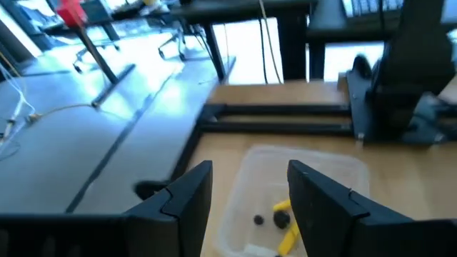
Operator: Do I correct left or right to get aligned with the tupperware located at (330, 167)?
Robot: right
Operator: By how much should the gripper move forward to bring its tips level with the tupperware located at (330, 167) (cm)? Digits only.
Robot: 21.2
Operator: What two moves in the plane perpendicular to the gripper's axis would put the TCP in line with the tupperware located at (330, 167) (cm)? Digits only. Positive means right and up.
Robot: (14.0, -11.5)
